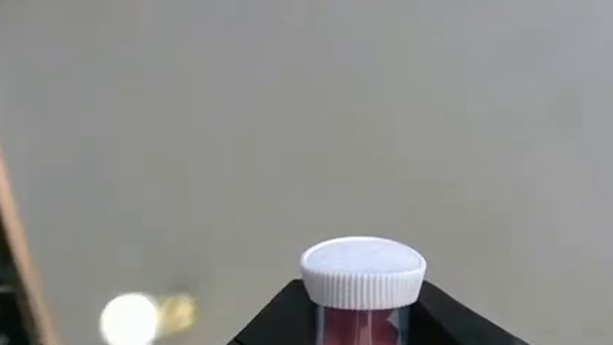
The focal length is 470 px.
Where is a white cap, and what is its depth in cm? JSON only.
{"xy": [364, 272], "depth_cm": 8.9}
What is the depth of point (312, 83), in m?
0.281
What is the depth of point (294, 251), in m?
0.272
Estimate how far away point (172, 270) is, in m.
0.280
